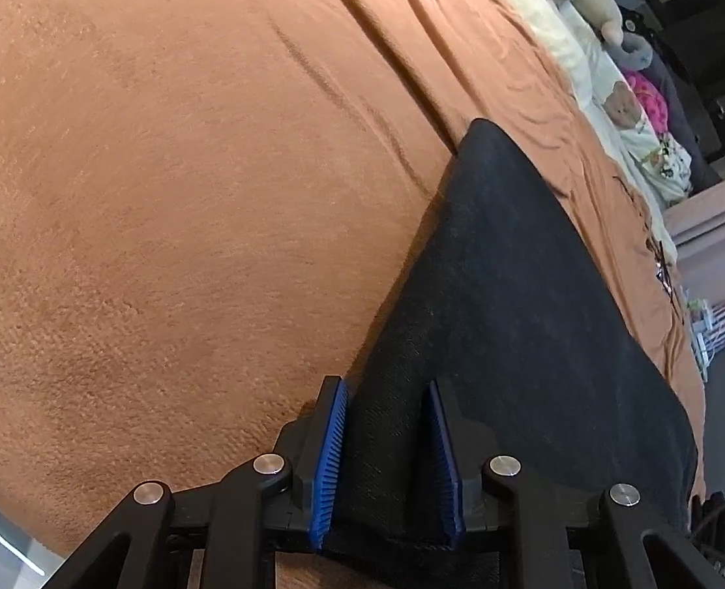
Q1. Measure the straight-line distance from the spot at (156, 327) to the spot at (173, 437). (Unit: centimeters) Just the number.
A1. 3.3

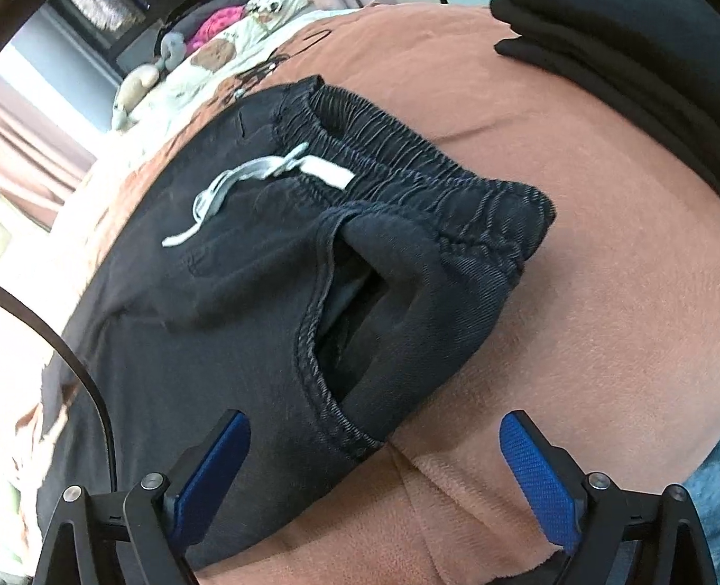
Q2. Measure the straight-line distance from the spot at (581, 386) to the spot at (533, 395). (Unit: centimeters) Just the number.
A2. 2.8

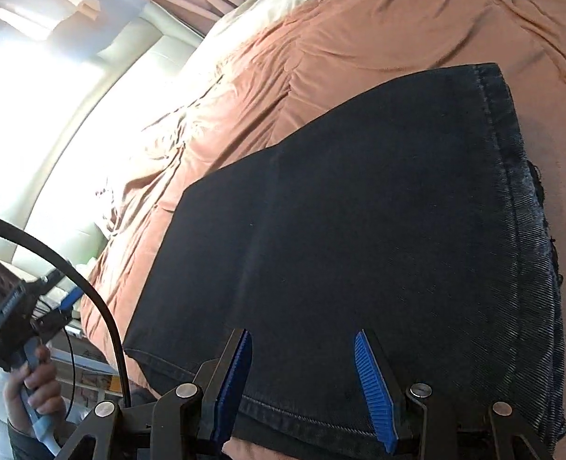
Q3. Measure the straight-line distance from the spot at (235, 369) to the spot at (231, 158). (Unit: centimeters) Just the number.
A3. 50.1

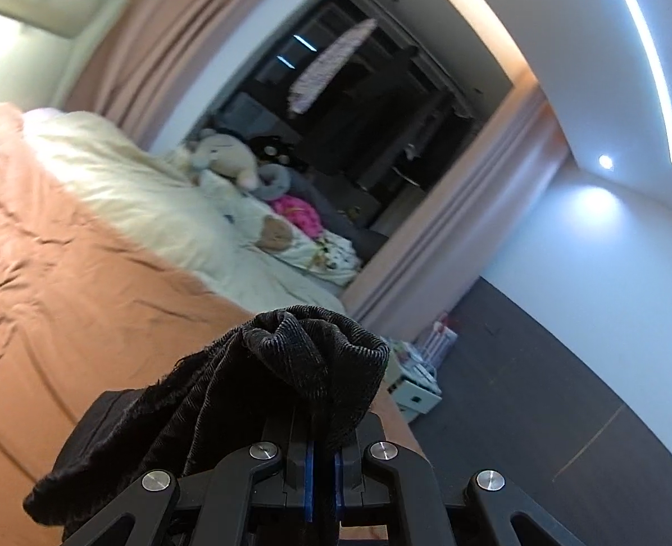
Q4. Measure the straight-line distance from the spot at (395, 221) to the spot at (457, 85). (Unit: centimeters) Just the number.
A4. 116.8

